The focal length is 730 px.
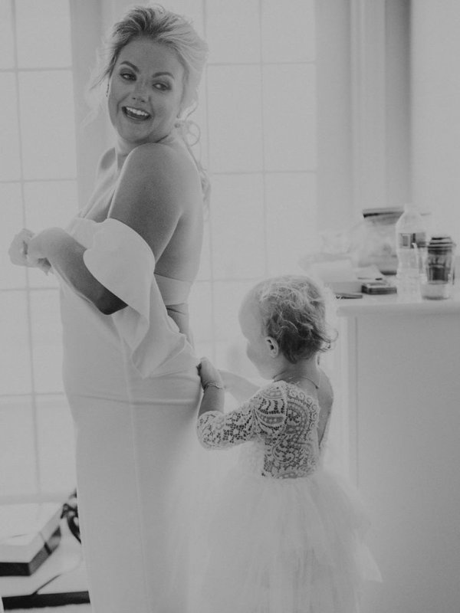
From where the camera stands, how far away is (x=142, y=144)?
139cm

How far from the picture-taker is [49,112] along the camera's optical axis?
250 centimetres

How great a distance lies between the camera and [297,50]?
2.48 m

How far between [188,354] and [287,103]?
136cm

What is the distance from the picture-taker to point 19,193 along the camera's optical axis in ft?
8.39

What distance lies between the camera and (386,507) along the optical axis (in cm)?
162

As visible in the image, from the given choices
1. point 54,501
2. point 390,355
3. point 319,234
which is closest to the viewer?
point 390,355

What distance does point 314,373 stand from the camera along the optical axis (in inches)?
54.8

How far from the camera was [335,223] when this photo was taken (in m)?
2.55

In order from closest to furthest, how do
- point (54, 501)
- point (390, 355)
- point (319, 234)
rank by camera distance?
point (390, 355) < point (319, 234) < point (54, 501)

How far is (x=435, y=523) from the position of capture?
5.34ft

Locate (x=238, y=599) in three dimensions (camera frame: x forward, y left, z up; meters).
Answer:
(1.32, -0.02, -0.53)

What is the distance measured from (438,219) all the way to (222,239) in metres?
0.74

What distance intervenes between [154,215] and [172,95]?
10.5 inches

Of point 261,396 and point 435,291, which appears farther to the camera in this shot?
point 435,291

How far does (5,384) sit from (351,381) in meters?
2.23

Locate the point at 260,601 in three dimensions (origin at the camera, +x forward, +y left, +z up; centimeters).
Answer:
(131, -5, -53)

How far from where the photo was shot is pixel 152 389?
138 centimetres

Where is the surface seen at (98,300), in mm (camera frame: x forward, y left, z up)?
(1317, 236, 10)

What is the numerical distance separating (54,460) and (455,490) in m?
1.65

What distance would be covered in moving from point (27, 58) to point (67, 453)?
4.77 feet

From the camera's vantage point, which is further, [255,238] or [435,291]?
[255,238]

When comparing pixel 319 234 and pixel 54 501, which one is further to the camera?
pixel 54 501
